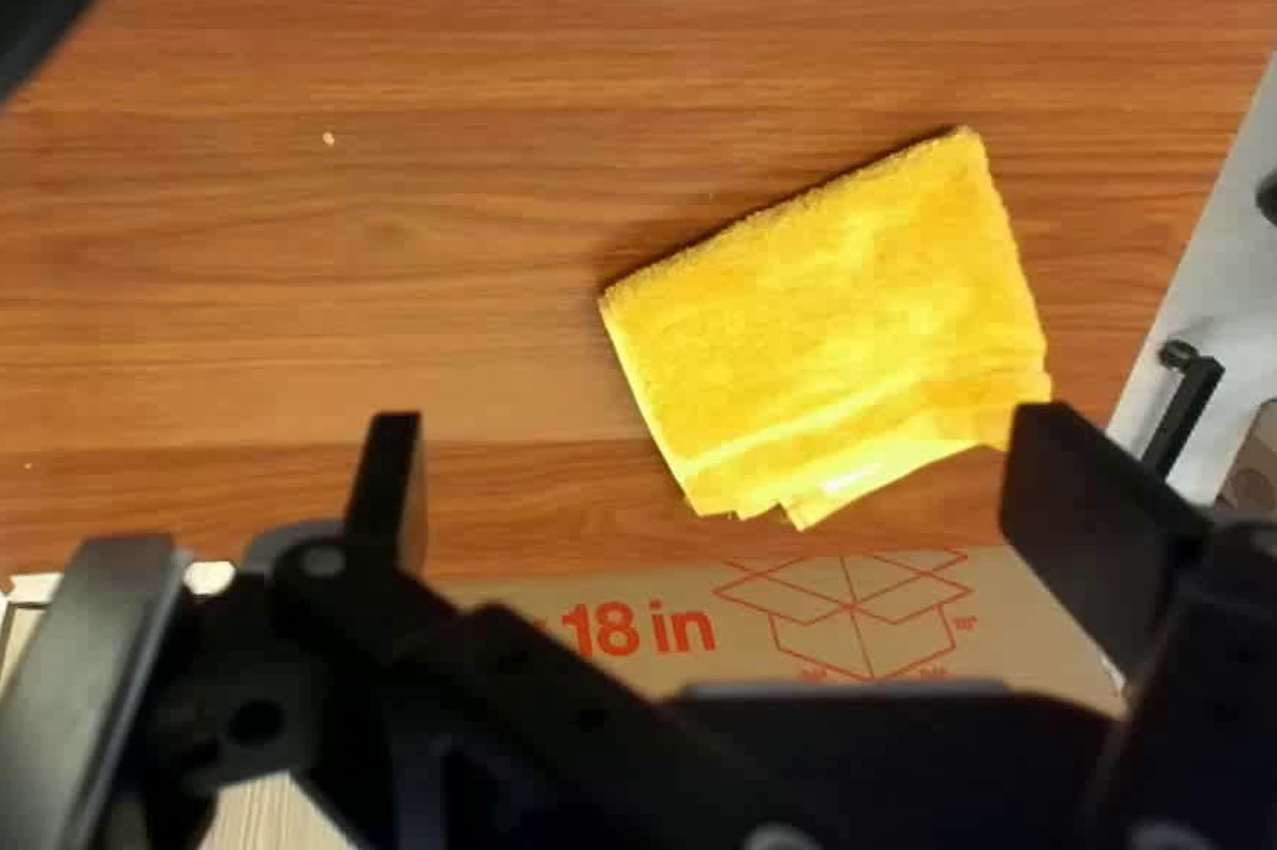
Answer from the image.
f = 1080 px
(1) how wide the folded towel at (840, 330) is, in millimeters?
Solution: 186 mm
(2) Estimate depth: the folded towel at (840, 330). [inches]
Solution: 19.9 in
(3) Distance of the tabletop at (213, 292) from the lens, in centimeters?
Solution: 48.7 cm
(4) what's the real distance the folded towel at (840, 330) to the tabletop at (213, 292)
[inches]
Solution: 11.4 in
